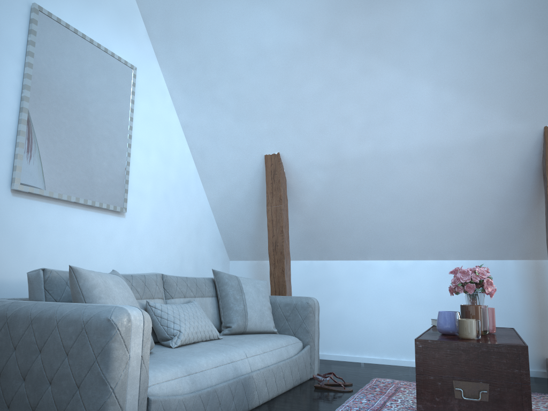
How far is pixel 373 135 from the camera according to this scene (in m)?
3.88

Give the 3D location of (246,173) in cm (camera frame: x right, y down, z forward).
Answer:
(-26, -30, 448)

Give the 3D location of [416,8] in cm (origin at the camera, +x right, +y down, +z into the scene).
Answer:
(99, -137, 329)

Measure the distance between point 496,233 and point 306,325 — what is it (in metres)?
1.80

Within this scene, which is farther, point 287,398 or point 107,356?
point 287,398

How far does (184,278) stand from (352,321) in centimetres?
193

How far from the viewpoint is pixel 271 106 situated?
159 inches

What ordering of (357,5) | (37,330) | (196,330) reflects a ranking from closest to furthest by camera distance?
(37,330) → (196,330) → (357,5)

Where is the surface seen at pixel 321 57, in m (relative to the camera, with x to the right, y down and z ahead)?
(0.37, -1.15, 3.68)

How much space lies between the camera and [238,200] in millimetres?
4690

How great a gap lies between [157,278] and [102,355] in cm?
132

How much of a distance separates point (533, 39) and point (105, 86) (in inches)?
118

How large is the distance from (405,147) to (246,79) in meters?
1.42

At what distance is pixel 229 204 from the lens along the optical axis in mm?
4749

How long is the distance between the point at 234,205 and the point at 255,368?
85.9 inches

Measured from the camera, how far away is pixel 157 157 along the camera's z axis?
13.4 feet

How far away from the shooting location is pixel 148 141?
3.98 meters

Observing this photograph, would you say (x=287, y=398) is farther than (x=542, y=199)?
No

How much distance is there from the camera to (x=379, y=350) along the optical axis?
4396 mm

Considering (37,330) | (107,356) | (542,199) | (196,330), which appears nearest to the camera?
(107,356)

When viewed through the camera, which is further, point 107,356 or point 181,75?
point 181,75

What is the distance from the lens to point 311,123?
400 cm

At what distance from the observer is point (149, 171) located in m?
3.97
